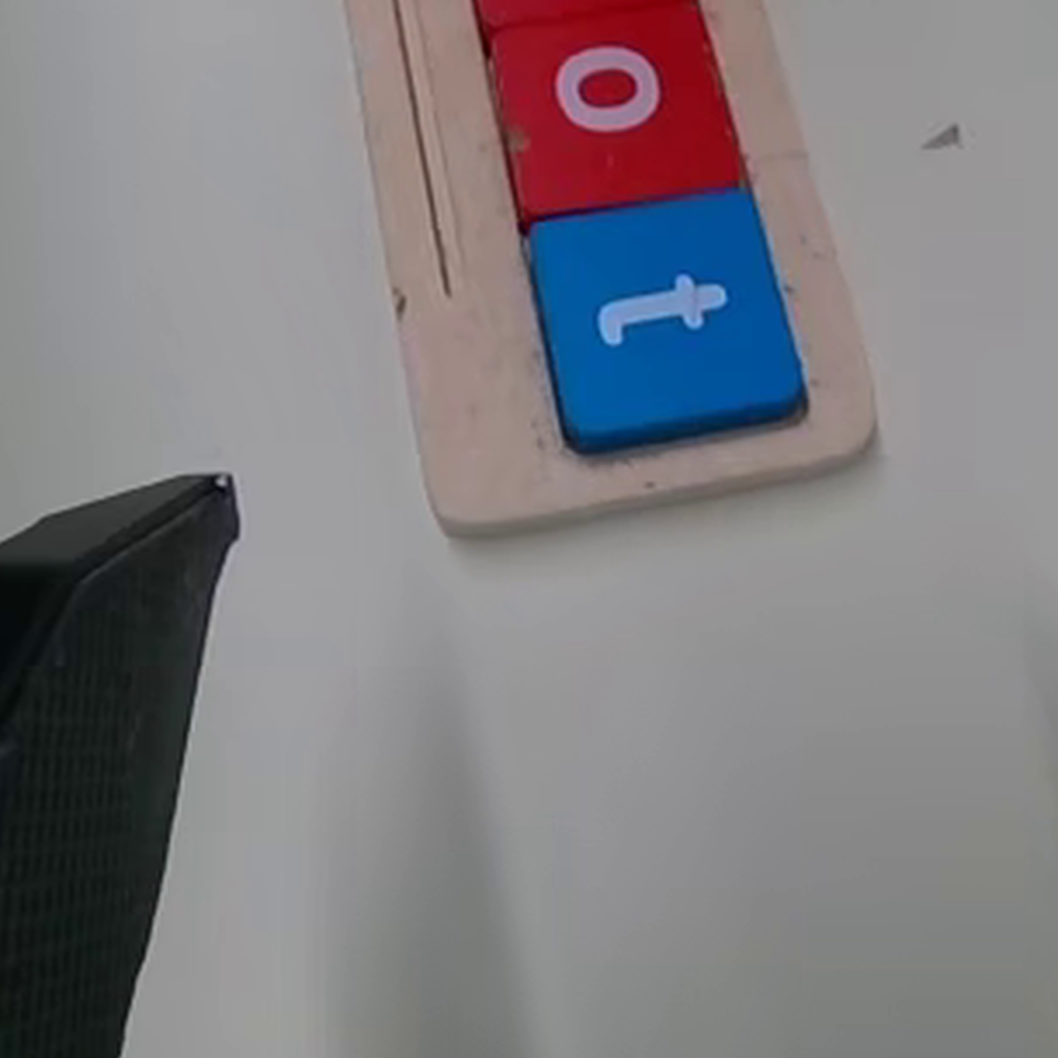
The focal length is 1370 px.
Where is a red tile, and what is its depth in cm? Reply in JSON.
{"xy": [615, 102], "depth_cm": 19.0}
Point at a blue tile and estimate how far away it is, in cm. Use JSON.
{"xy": [660, 293], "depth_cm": 18.1}
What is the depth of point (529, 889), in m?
0.164
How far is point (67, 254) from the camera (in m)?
0.192
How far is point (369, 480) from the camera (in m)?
0.182
